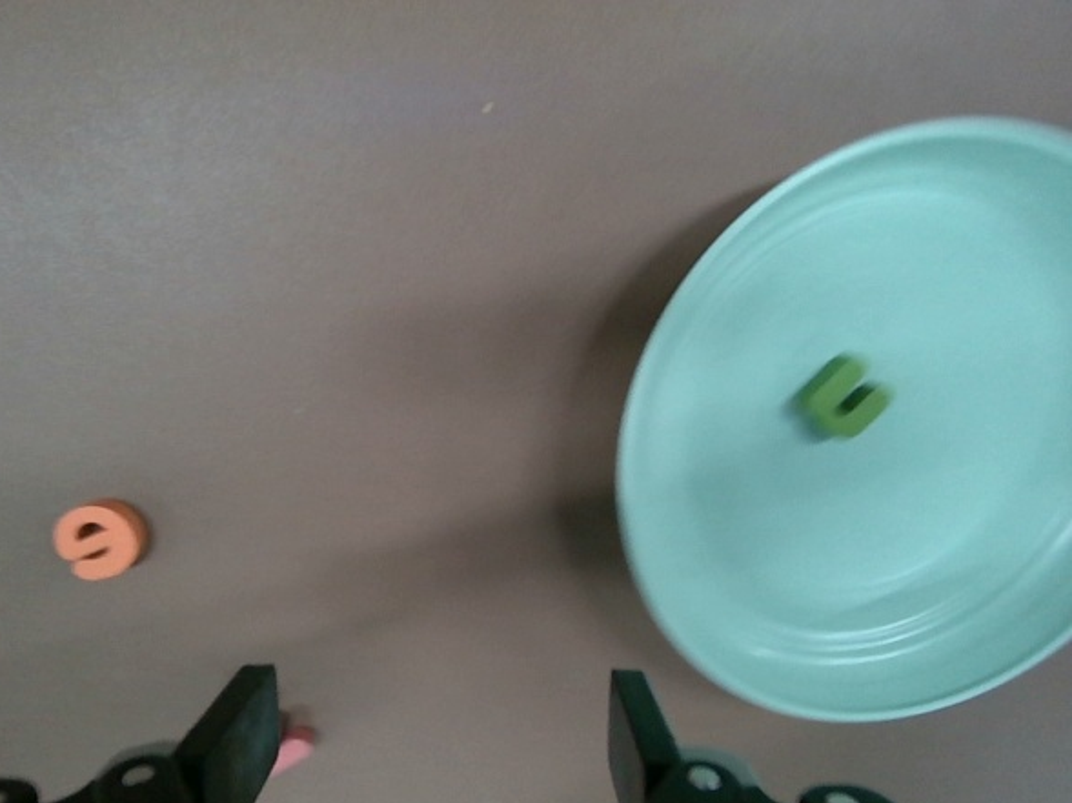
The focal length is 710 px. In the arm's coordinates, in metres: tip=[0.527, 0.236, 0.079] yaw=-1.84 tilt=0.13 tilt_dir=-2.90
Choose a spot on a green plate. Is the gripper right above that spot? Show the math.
Green plate: at (763, 565)
Spot straight below the gripper: (444, 553)
Error right in the picture ≈ 0.114 m
Error up in the picture ≈ -0.008 m
Picture right, in the arm's axes = (cos(yaw), sin(yaw)) = (cos(-1.84), sin(-1.84)) = (-0.266, -0.964)
Picture up, in the arm's axes = (-sin(yaw), cos(yaw)) = (0.964, -0.266)
Move = error right × picture right + error up × picture up = 0.114 × (-0.266, -0.964) + (-0.008) × (0.964, -0.266) = (-0.038, -0.108) m
New position = tip + move = (0.527, 0.236) + (-0.038, -0.108) = (0.489, 0.128) m
Distance to move = √((-0.038)² + (-0.108)²) = 0.114 m
Lined up (within 0.02 m)? 0.114 ≥ 0.02, so no
